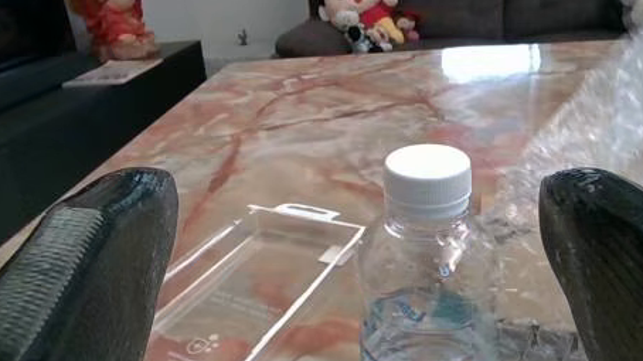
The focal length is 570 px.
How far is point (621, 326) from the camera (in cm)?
7.5
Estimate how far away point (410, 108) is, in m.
0.69
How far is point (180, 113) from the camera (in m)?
0.76
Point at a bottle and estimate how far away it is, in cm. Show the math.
Location: (424, 266)
Edge pixels: (364, 315), (489, 315)
Size in pixels = 489 - 364 = 125 px
Physical size ≈ 4.5 cm
Distance = focal length * physical size / size in pixels = 570 * 4.5 / 125 = 20.5 cm
